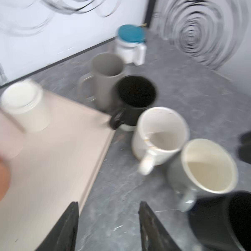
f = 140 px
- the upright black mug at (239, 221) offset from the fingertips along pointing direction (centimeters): 8.1
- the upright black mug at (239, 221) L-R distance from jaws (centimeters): 22.3 to the right
